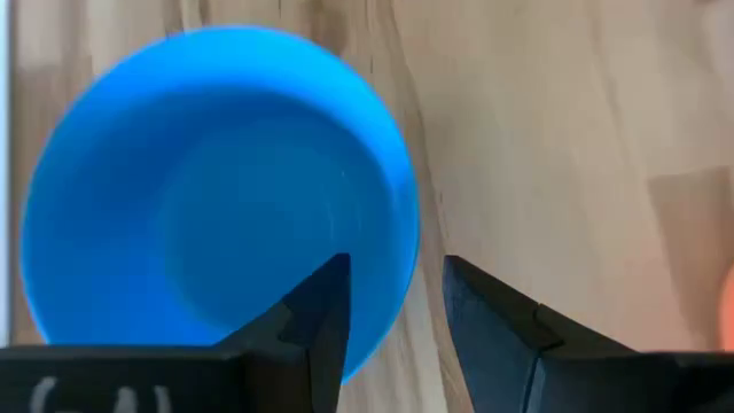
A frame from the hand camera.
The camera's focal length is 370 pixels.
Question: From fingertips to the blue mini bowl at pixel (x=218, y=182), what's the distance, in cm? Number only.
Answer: 8.3

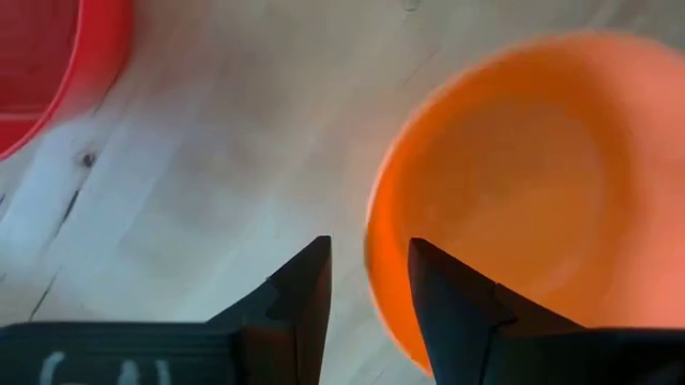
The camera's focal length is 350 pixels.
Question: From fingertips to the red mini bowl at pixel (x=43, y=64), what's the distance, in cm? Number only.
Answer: 14.2

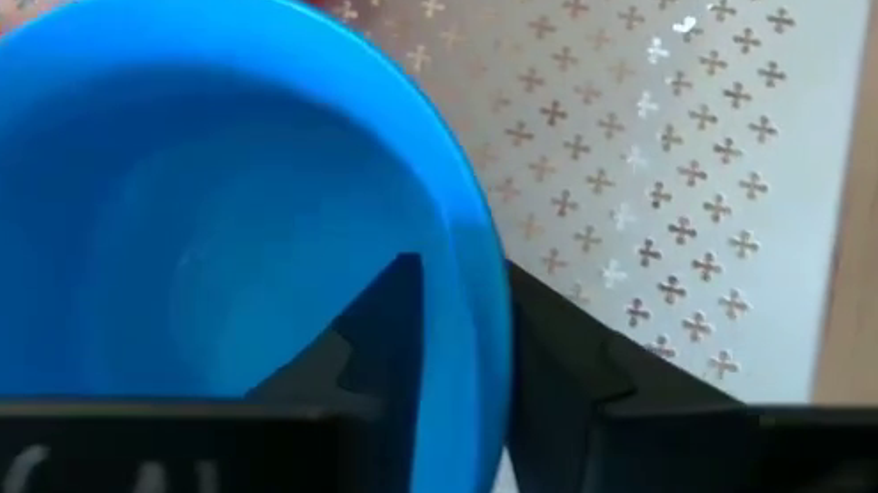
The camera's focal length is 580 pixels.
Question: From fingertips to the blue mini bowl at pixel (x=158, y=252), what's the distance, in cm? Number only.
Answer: 7.0

